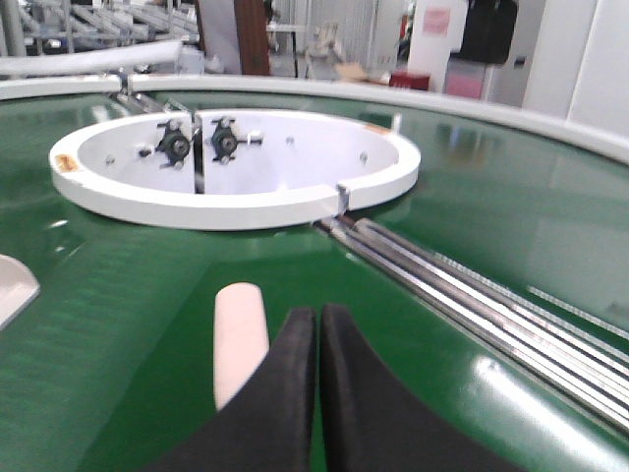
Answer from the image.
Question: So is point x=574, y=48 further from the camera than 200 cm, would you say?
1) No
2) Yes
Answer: 2

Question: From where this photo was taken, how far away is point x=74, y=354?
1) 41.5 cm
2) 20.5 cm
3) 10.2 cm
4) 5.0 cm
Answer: 1

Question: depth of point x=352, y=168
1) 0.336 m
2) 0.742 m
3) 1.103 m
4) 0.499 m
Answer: 3

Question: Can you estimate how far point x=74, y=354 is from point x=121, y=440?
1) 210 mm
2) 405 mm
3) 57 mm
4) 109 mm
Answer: 4

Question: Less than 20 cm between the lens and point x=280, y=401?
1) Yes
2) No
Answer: 1

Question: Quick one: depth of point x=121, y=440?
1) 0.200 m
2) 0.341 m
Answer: 2

